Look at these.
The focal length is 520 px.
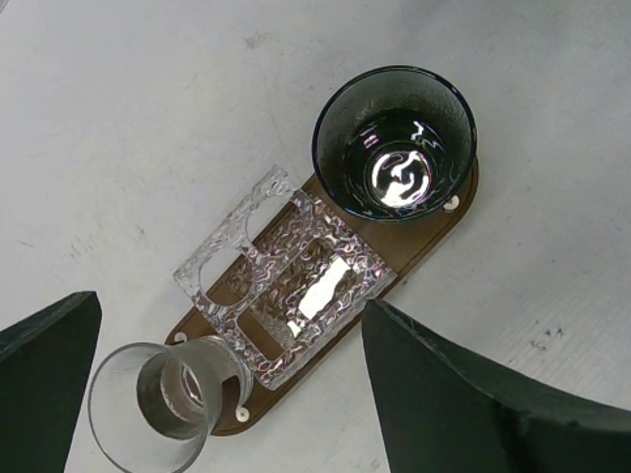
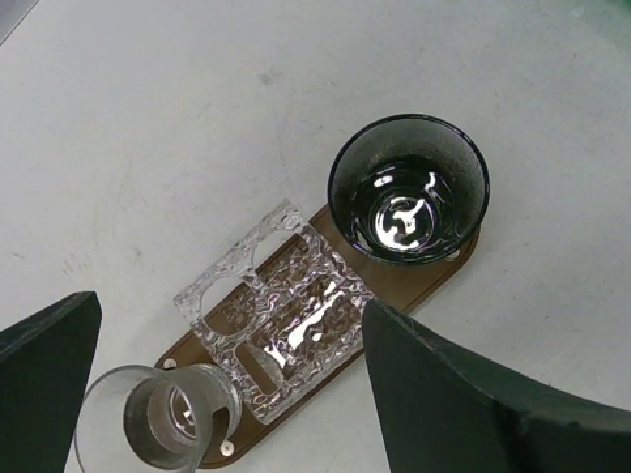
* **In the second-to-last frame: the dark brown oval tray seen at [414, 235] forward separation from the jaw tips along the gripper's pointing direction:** 15.9 cm
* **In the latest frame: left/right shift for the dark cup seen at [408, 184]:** Right: 10.6 cm
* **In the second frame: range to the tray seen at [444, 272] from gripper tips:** 26.2 cm
